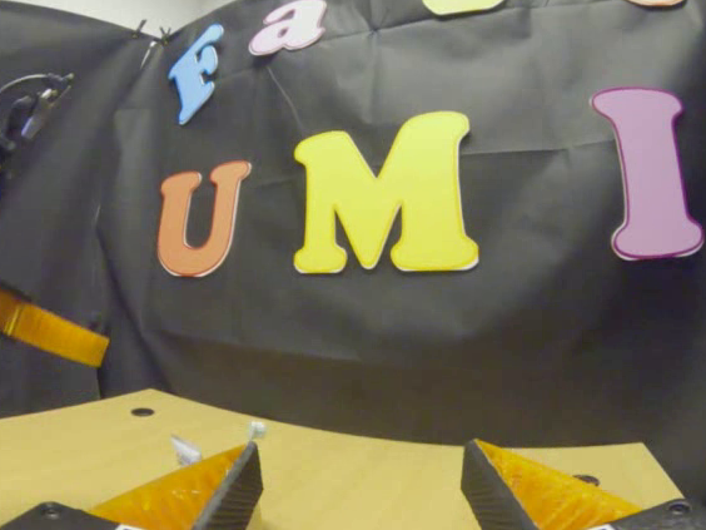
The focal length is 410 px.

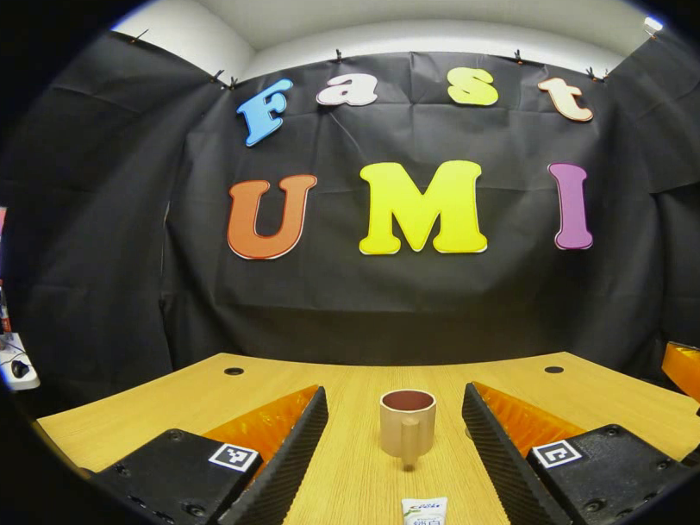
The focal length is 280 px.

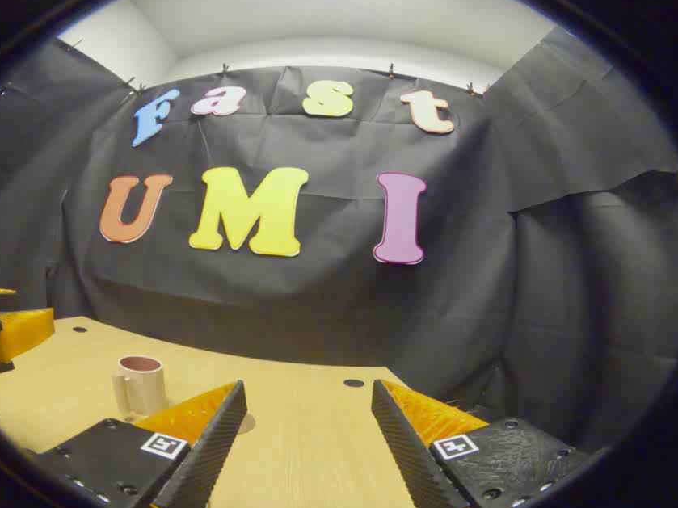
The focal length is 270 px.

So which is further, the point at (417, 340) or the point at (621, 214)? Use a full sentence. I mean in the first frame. Seen from the camera, of the point at (417, 340) and the point at (621, 214) the further one is the point at (417, 340).
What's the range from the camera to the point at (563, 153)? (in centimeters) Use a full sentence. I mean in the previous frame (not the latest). The z-distance from the camera to the point at (563, 153) is 61.8 cm.
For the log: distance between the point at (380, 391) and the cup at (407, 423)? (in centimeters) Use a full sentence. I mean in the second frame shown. The estimated distance from the cup at (407, 423) to the point at (380, 391) is 26.5 cm.
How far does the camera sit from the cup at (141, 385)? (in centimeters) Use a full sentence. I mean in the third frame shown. Looking through the camera, the cup at (141, 385) is about 25.3 cm away.
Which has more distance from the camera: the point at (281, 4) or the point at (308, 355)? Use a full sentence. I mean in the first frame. Comparing the point at (281, 4) and the point at (308, 355), the more distant object is the point at (281, 4).
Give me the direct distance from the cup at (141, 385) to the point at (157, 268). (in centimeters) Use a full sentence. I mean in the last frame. The cup at (141, 385) and the point at (157, 268) are 55.6 cm apart.
